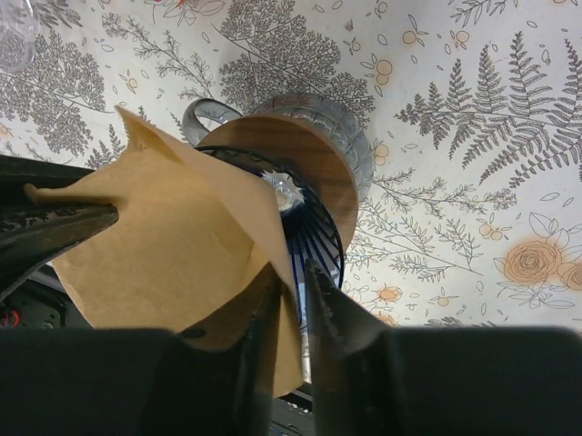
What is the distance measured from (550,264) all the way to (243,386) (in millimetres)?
316

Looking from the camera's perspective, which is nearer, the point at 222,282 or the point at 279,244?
the point at 279,244

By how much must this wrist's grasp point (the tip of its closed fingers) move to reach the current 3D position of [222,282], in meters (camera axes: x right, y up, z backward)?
(-0.031, -0.009, -0.014)

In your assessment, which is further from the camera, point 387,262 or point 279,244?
point 387,262

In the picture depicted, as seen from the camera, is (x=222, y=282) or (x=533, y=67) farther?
(x=533, y=67)

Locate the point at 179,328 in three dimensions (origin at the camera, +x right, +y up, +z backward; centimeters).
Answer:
(-5.3, -4.9, -16.5)

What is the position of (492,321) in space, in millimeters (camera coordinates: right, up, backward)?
(178, -90, -318)

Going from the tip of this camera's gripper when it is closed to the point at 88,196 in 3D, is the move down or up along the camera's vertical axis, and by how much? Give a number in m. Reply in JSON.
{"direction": "up", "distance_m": 0.028}

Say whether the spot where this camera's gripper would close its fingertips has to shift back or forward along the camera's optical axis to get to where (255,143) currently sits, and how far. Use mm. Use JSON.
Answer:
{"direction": "forward", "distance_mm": 32}

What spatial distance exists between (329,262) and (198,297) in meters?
0.06

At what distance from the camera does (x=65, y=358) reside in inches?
1.26

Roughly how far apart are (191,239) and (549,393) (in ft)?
0.46

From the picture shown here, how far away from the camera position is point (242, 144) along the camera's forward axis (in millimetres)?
183

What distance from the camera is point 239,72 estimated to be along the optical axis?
273 millimetres

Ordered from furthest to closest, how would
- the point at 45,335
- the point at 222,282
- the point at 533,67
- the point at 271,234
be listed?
the point at 533,67 → the point at 222,282 → the point at 271,234 → the point at 45,335

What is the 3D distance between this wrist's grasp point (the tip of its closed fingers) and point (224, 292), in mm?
37

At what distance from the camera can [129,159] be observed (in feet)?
0.38

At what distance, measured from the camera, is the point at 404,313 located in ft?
1.10

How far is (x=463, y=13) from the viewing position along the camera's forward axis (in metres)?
0.23

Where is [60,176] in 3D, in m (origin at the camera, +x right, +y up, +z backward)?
(-0.072, 0.014, -0.109)

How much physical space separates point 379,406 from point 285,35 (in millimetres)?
269

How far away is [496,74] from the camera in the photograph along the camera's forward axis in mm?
238

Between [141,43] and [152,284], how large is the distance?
218 mm

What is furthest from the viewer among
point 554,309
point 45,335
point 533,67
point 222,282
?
point 554,309

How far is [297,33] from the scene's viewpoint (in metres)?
0.25

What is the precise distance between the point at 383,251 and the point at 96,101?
28.3 cm

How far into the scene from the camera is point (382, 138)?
272mm
